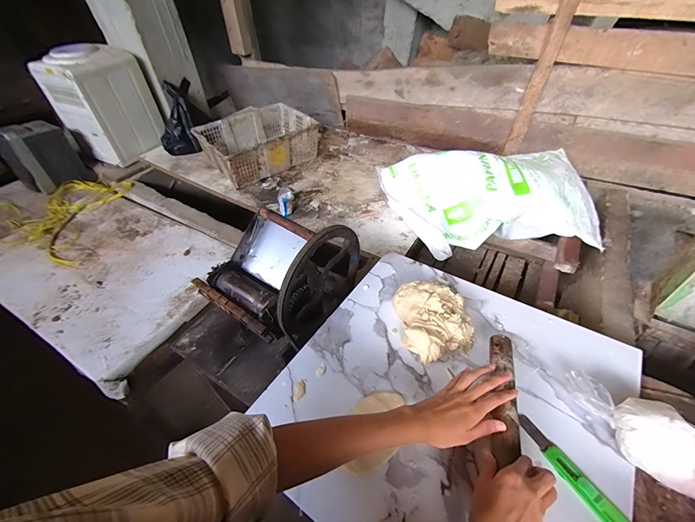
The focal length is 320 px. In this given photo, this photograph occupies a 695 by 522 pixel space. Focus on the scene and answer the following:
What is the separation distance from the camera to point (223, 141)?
152.7 centimetres

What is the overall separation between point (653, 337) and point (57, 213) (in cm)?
203.9

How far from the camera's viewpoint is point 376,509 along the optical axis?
1.340 ft

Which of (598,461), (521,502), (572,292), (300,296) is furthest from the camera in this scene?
(572,292)

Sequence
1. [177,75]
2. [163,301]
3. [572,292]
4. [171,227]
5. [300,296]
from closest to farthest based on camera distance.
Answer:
1. [300,296]
2. [163,301]
3. [572,292]
4. [171,227]
5. [177,75]

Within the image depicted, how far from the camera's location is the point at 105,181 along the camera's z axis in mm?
1548

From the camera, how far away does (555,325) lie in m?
0.584

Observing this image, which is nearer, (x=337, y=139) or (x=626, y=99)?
(x=626, y=99)

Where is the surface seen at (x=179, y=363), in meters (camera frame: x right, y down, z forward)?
(-0.515, 0.313, 0.979)

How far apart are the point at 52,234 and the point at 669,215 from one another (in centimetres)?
238.6

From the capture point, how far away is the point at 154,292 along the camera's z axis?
101.1 centimetres

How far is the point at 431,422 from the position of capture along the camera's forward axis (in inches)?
15.90

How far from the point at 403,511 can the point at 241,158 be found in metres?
1.234

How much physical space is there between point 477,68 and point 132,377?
1.638 m

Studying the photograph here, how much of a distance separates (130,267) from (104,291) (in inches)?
4.22

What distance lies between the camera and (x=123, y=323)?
927 mm

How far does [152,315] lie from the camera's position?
93.8 cm

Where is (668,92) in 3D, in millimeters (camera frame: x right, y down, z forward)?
(1100, -576, 1095)

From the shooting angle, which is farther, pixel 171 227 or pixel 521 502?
pixel 171 227

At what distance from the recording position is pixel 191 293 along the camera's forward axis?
3.308 ft

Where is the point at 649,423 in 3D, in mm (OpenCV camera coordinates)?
(385, 207, 406)

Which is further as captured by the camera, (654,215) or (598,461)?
(654,215)

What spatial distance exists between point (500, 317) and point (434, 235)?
0.455 metres
